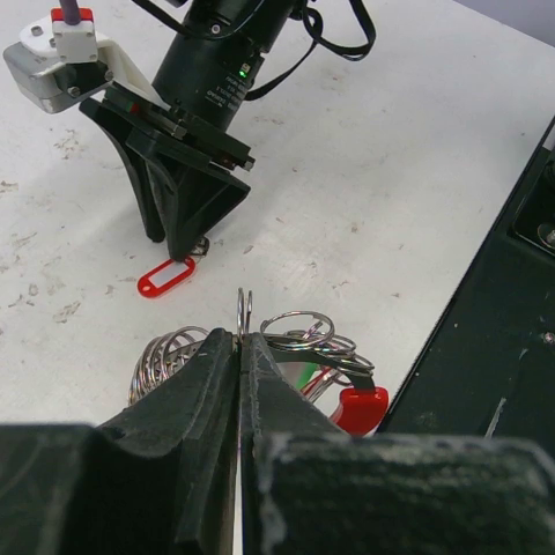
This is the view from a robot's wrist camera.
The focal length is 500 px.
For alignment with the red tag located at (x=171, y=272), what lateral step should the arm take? Left 6.2 centimeters.
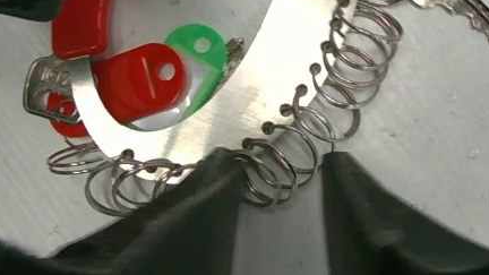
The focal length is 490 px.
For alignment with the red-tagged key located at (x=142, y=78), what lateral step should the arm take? Left 4.5 centimeters.
